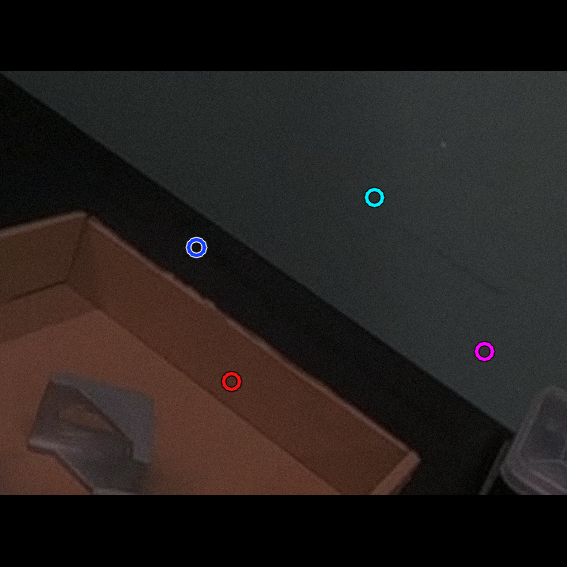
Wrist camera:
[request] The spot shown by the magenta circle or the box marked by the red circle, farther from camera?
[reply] The farther one is the spot shown by the magenta circle.
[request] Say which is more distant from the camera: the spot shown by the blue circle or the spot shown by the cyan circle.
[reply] The spot shown by the cyan circle is further.
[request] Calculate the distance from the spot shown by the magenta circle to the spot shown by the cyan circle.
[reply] Approximately 171 mm.
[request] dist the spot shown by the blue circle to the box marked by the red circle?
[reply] Somewhere around 134 mm.
